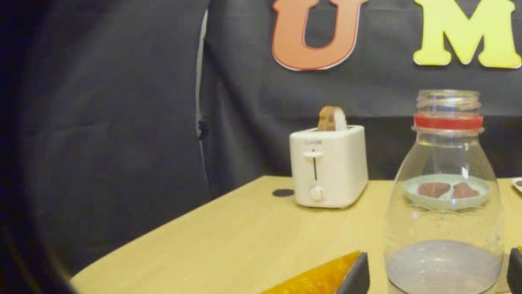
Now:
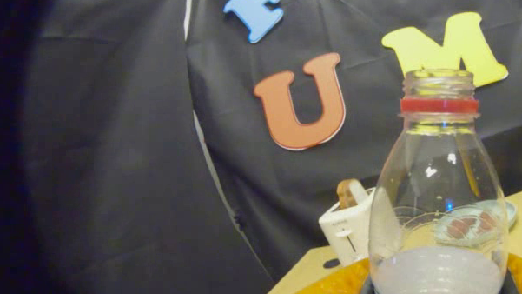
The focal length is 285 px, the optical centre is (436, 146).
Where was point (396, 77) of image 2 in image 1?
[415, 31]
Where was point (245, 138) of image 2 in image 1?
[242, 51]
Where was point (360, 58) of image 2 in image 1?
[387, 5]
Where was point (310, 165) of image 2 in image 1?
[299, 88]
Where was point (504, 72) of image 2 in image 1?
[518, 62]
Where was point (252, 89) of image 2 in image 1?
[272, 2]
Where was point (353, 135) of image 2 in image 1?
[353, 70]
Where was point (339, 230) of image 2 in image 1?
[308, 150]
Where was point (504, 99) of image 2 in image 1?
[509, 88]
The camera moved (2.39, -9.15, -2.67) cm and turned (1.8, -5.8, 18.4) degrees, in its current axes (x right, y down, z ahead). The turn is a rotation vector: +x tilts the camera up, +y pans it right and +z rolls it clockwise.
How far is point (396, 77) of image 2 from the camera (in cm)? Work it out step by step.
In image 1: (415, 31)
Lens distortion: too large to triangulate
Depth by eye ≈ 83.4 cm
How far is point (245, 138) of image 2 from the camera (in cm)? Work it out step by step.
In image 1: (242, 51)
Lens distortion: too large to triangulate
Depth by eye ≈ 79.7 cm
